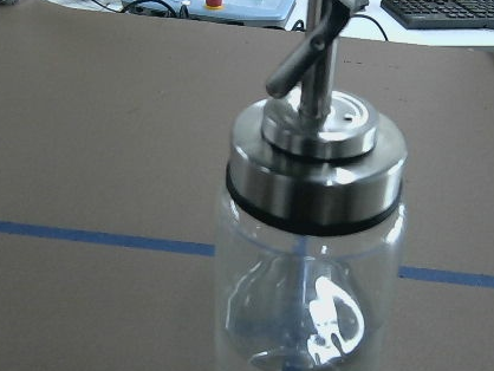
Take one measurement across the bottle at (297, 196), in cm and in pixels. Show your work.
Real size ≈ 5.2 cm
Opposite edges: (221, 195), (400, 198)
Apparent size = √((400 − 221)² + (198 − 195)²) = 179 px
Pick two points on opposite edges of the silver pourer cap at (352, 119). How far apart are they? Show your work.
Real size ≈ 4.3 cm
Opposite edges: (267, 82), (405, 143)
Apparent size = √((405 − 267)² + (143 − 82)²) = 151 px
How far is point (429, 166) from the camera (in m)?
0.45
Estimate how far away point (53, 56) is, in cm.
56.9
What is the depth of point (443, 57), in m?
0.66
